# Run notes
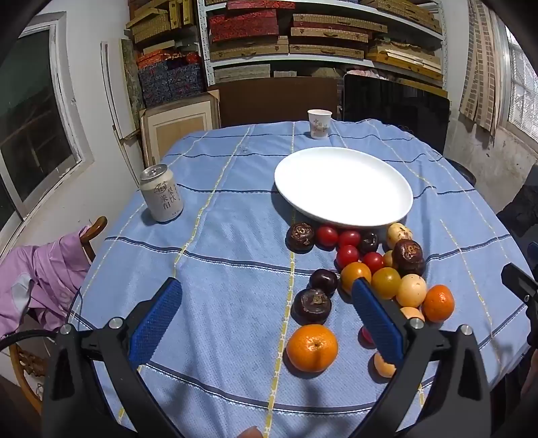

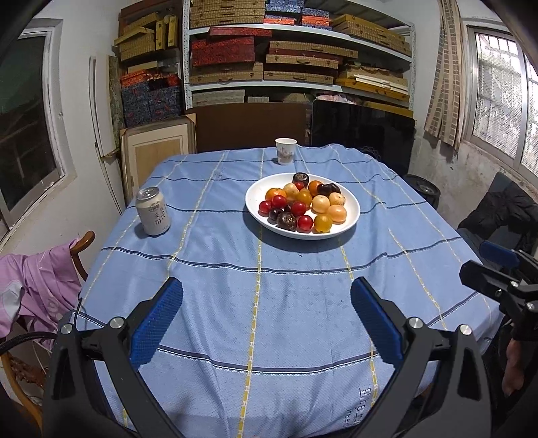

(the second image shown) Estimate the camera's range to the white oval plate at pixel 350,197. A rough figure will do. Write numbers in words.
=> forty-seven centimetres
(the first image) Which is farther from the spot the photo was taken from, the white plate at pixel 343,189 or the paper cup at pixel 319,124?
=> the paper cup
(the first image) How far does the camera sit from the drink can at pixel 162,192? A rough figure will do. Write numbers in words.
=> thirty-one centimetres
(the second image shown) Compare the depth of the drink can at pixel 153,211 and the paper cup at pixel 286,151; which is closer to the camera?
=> the drink can
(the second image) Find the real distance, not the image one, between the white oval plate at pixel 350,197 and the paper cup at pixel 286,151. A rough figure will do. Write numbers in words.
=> thirty centimetres
